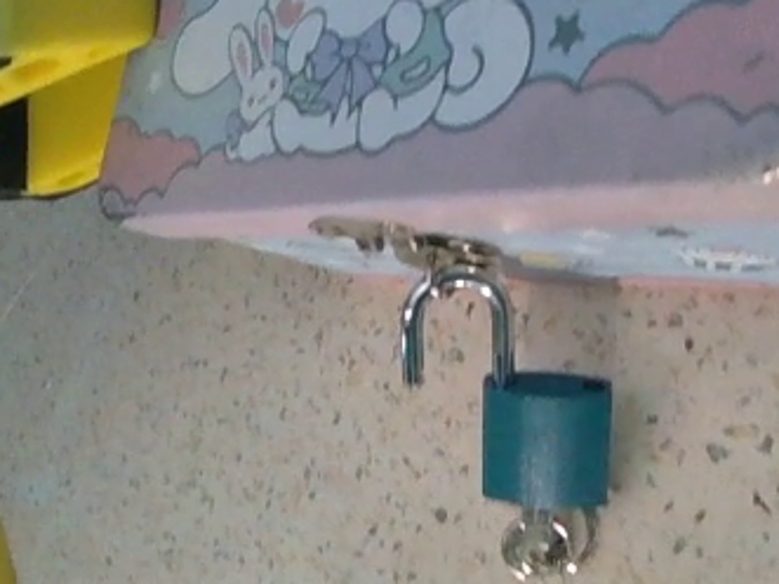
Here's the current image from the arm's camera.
### Which sideways direction is toward the key near (547, 538) for the gripper, left or right?
right

### With the key near (547, 538) as the fixed target, is the small teal padlock near (547, 436) moved down or up in the image?
down

### Assume the small teal padlock near (547, 436) stays where it is. Does the gripper need to move right to align with it? Write 1 for yes and 0 for no.
1

